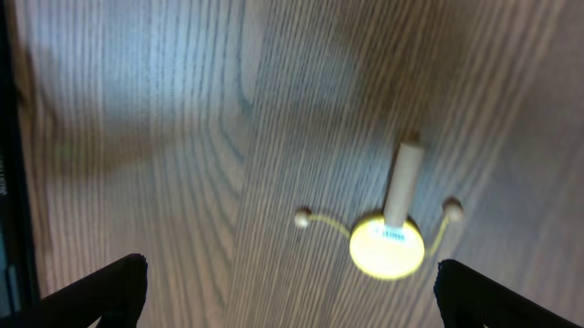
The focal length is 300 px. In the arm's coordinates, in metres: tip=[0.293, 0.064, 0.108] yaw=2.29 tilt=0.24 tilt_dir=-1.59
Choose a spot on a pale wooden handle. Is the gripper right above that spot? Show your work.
Pale wooden handle: at (411, 155)
Where the gripper would land: (322, 164)
Offset right in the picture ≈ 0.055 m
Offset up in the picture ≈ 0.014 m
Picture right, in the arm's axes = (cos(yaw), sin(yaw)) = (cos(2.29), sin(2.29)) = (-0.659, 0.752)
Picture up, in the arm's axes = (-sin(yaw), cos(yaw)) = (-0.752, -0.659)
Move = offset right × picture right + offset up × picture up = 0.055 × (-0.659, 0.752) + 0.014 × (-0.752, -0.659) = (-0.047, 0.032) m
Target = tip + move = (0.293, 0.064) + (-0.047, 0.032) = (0.246, 0.096) m
Length of the move = √((-0.047)² + 0.032²) = 0.057 m
Lined up (within 0.02 m)? 0.057 ≥ 0.02, so no
